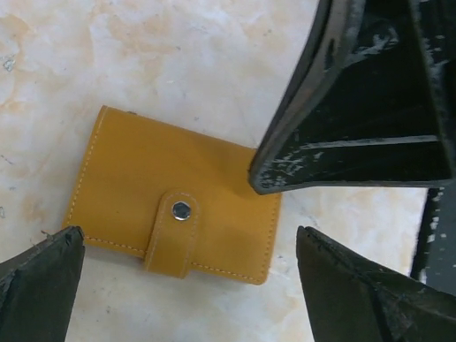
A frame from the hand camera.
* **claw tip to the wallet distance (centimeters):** 3.8
